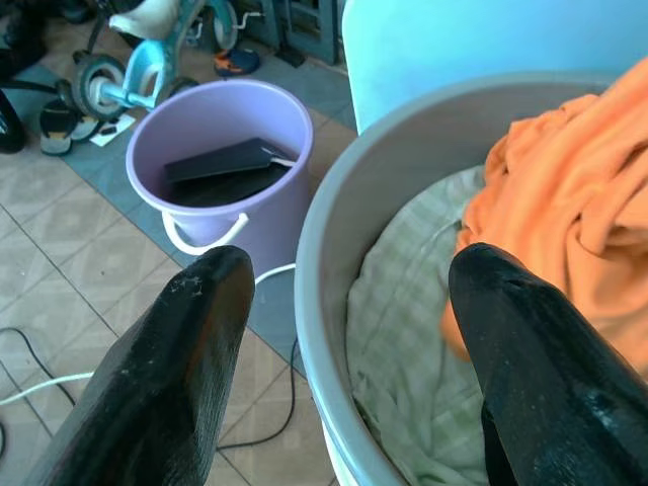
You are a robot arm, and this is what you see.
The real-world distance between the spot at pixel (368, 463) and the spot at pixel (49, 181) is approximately 113.0 centimeters.
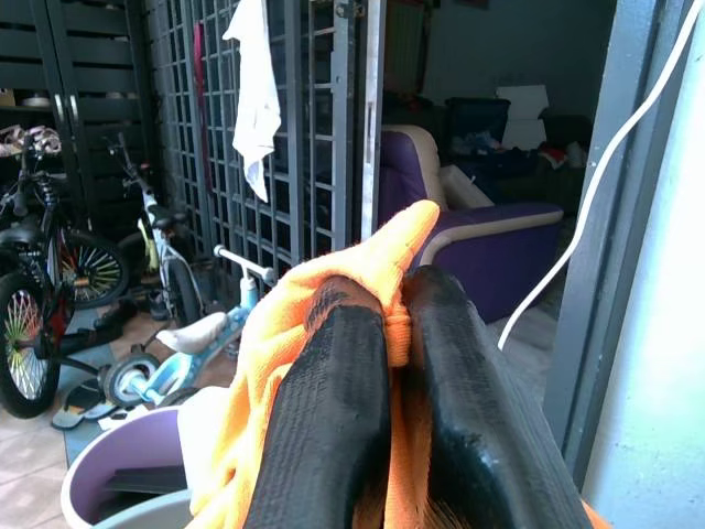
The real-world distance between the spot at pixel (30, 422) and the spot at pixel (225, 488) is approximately 152.5 centimeters.
